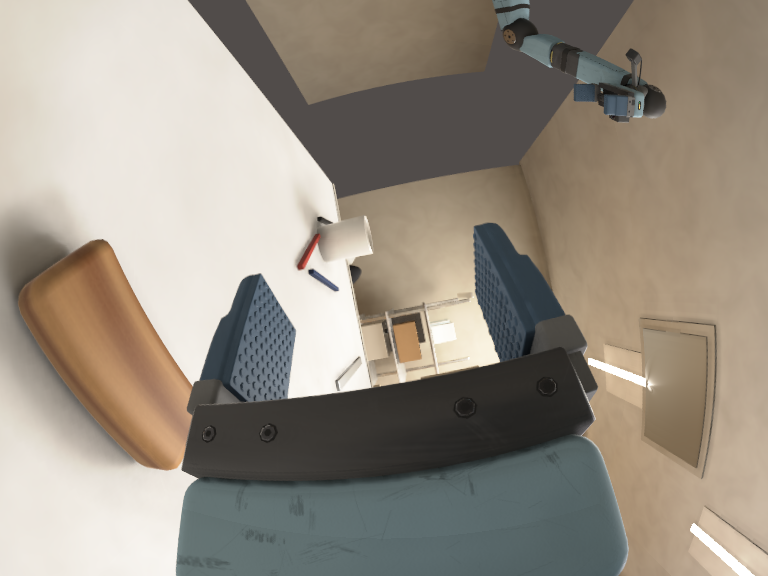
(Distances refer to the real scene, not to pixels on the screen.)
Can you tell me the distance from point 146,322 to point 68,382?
5.8 centimetres

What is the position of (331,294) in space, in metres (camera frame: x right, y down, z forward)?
(-0.119, 0.015, 0.719)

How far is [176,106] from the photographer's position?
23.2cm

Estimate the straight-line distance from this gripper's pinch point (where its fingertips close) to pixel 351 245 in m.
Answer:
0.557

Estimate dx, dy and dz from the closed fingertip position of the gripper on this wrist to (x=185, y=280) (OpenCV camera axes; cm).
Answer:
(-16.5, -0.5, 10.4)

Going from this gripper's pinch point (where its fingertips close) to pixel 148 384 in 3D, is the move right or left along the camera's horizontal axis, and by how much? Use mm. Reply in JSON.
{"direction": "left", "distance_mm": 122}

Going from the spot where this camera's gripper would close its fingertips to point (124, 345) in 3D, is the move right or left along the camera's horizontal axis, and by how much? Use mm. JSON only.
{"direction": "left", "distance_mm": 127}

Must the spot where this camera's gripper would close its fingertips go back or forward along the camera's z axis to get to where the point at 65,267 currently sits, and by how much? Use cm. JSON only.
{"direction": "back", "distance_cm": 3.9}

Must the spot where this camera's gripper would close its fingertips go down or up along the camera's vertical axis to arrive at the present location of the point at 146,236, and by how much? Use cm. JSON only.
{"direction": "up", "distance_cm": 3.7}

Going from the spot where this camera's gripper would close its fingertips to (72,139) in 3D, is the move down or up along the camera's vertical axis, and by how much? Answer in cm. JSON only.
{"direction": "up", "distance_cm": 9.3}

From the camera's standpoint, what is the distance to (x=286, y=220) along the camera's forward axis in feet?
1.687

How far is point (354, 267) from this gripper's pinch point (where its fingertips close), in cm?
306.4

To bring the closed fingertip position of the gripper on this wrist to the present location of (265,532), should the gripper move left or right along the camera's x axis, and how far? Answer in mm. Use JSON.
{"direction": "left", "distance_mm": 19}

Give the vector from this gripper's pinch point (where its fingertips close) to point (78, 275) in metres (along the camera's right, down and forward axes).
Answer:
(-0.136, -0.004, -0.032)

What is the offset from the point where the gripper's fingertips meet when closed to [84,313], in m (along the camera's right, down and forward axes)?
(-0.133, 0.013, -0.031)

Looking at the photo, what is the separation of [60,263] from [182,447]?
12.0 centimetres

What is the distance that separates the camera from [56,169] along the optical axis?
107 millimetres

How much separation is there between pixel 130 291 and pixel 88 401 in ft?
0.210

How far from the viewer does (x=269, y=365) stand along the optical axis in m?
0.112

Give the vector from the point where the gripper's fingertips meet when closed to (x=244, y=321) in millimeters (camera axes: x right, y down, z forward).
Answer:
(-44, 13, -28)
